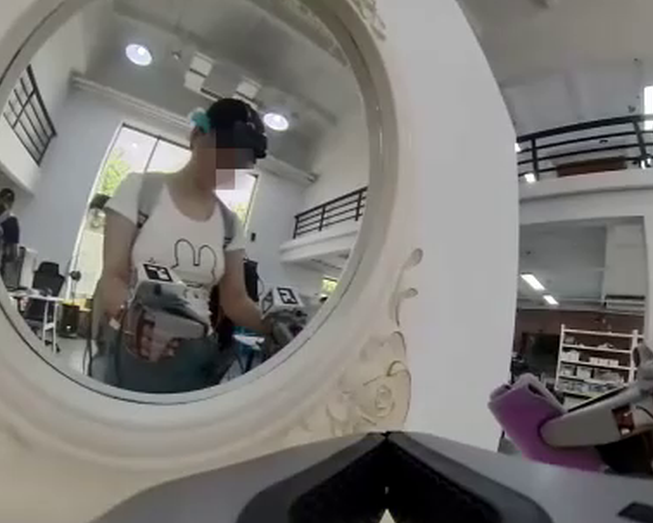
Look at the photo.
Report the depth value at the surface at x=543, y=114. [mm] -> I'd estimate 3342 mm.
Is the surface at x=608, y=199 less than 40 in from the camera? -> Nope.
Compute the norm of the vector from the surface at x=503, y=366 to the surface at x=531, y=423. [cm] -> Roughly 69.7 cm in a straight line.
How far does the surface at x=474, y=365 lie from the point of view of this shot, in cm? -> 52.5 cm or so.
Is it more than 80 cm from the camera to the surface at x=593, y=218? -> Yep.
